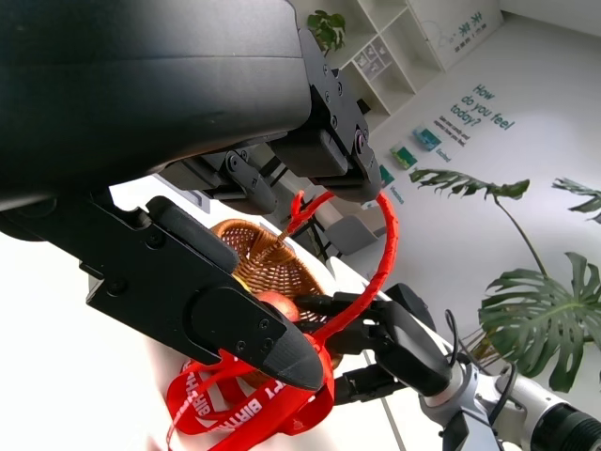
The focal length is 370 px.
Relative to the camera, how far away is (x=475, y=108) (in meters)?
3.426

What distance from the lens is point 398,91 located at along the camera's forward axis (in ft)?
13.771

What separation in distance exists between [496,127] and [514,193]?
157.6 centimetres

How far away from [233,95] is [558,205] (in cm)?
312.0

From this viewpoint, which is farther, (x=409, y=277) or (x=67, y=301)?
(x=409, y=277)

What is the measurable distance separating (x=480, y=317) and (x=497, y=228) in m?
1.644

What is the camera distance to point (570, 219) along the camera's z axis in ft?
8.294

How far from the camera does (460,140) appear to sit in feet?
11.092

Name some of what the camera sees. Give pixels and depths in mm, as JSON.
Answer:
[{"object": "basket", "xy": [272, 268], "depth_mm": 451}]

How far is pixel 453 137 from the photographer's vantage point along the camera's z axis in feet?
11.325

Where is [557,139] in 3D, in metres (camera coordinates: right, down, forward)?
(1.925, -0.657, 2.819)

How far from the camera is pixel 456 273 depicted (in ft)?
9.381

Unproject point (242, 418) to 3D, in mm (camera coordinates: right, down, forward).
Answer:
(-44, 136, 261)

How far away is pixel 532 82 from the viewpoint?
3.164 m

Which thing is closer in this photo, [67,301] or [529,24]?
[67,301]

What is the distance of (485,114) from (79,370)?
146.51 inches

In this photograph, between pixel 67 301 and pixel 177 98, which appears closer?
pixel 177 98

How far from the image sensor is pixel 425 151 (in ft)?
11.766
